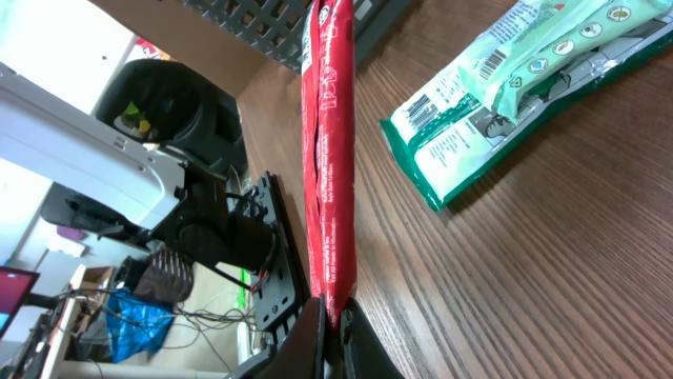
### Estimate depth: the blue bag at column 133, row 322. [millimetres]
Approximately 2424 mm.

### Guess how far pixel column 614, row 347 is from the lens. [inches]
It's 7.5 in away.

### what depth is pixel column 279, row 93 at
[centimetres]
Maybe 68.7 cm.

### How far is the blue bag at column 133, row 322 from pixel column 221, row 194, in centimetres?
Straight line: 261.4 cm.

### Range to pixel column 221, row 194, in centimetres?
Maybe 37.4 cm.

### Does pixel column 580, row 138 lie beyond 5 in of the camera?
Yep.

